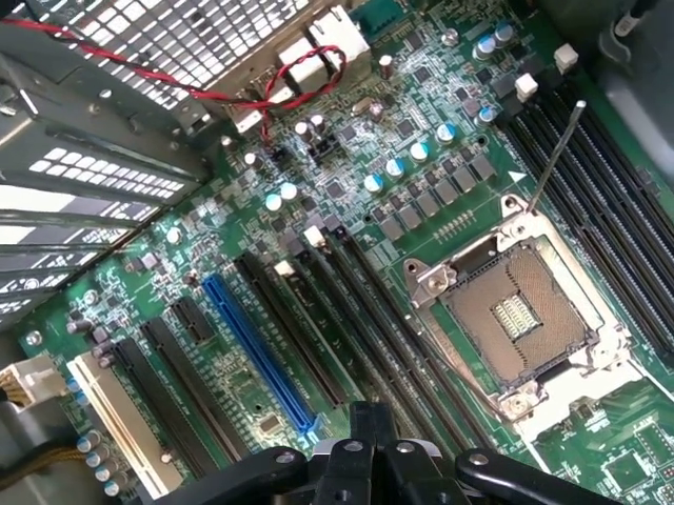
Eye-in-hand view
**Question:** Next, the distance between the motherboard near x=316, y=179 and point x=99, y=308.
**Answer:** About 0.14 m apart.

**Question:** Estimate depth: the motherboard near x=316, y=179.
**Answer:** 0.21 m.

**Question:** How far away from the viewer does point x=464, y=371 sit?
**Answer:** The depth is 0.20 m.

